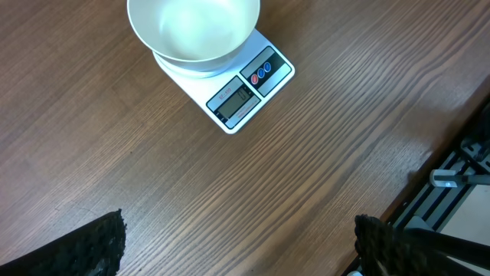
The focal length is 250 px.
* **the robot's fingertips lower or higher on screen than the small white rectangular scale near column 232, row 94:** Lower.
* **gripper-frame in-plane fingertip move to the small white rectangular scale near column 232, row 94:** Left by 2.1 centimetres and down by 3.4 centimetres.
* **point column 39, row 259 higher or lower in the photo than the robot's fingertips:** Lower.
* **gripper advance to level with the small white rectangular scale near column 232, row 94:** 29.7 centimetres.
